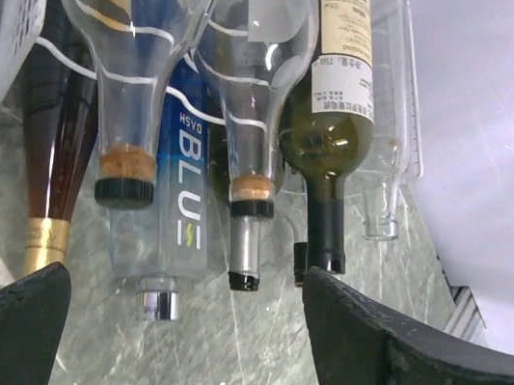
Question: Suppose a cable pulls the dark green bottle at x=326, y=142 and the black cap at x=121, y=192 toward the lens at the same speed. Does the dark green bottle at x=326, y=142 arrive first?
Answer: no

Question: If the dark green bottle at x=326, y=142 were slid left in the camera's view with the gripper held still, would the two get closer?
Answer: yes

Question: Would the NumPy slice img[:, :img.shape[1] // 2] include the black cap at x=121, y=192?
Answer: yes

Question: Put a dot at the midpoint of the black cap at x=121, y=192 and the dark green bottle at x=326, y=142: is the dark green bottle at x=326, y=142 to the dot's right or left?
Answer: right

